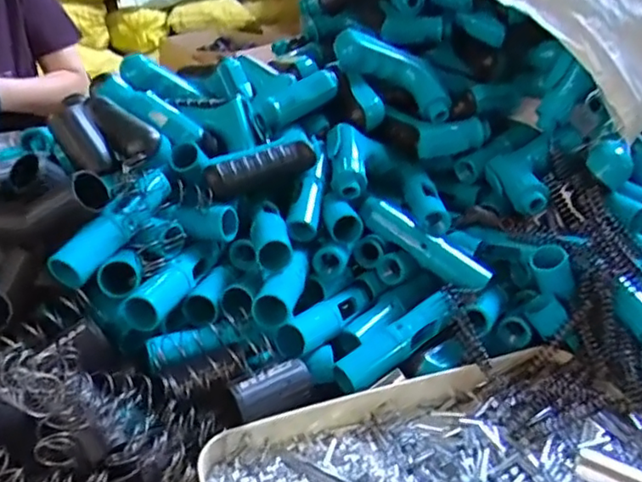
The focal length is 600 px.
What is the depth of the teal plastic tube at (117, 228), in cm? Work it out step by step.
Endpoints: (56, 280), (166, 175)
Real size ≈ 11.7 cm
Apparent size = √((166 - 56)² + (280 - 175)²) = 152 px
Distance from the camera = focal length × real size / apparent size = 600 × 11.7 / 152 = 46.2 cm
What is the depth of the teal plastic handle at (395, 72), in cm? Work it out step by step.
Endpoints: (336, 37), (451, 105)
Real size ≈ 14.7 cm
Apparent size = √((451 - 336)² + (105 - 37)²) = 134 px
Distance from the camera = focal length × real size / apparent size = 600 × 14.7 / 134 = 65.8 cm
